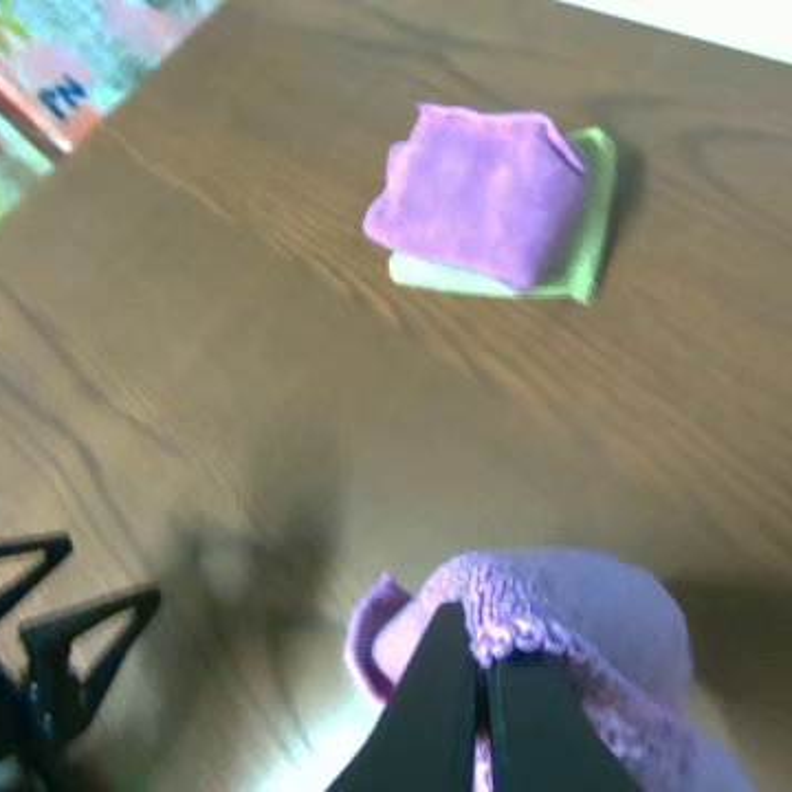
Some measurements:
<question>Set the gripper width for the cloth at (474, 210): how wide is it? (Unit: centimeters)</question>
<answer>11.3 cm</answer>
